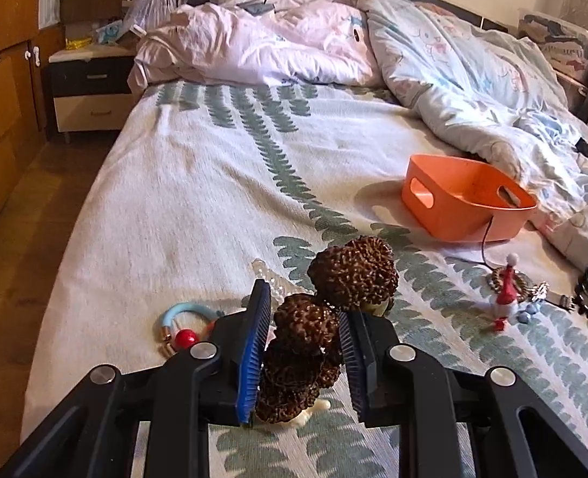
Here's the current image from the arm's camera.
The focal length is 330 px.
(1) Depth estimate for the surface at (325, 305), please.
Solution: The depth is 11.2 cm.
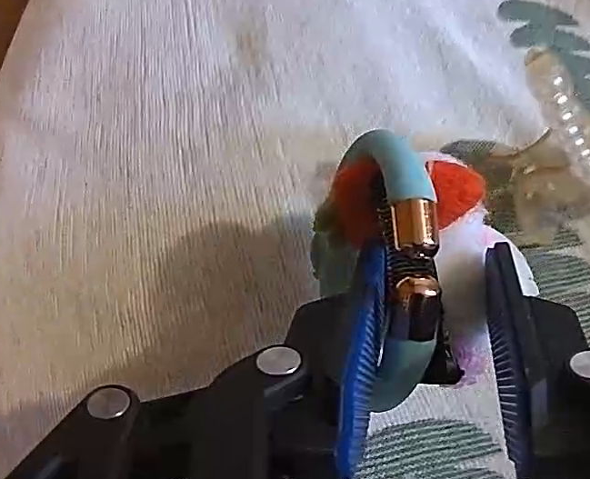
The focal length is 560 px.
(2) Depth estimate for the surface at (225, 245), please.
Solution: The depth is 18.0 cm.
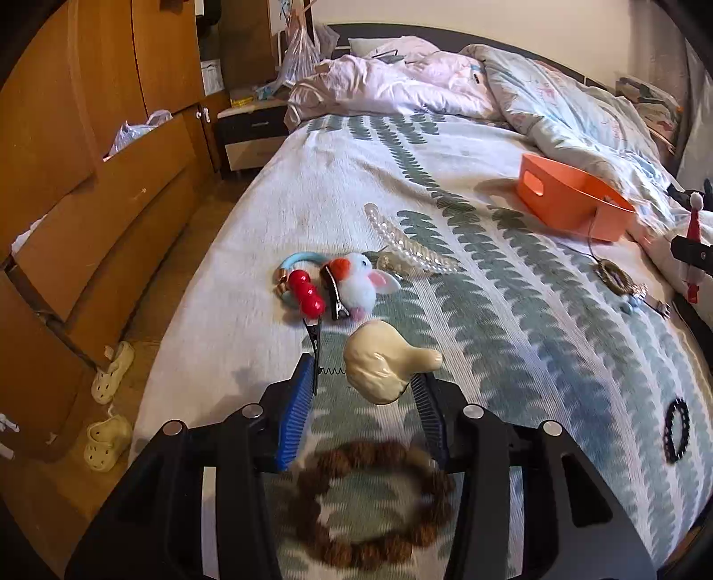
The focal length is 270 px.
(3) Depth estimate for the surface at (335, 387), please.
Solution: The depth is 18.2 cm.
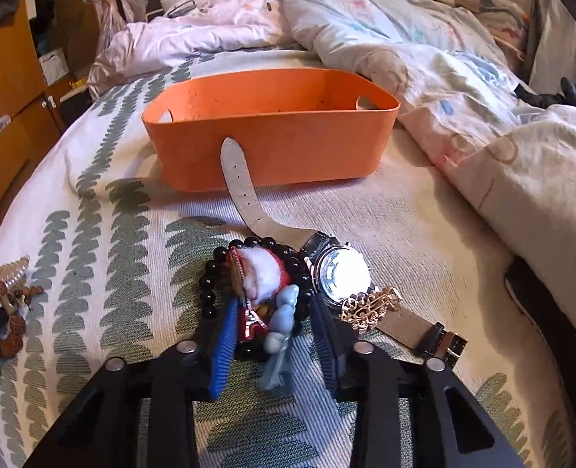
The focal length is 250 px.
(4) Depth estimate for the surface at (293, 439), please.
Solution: The depth is 8.2 cm.
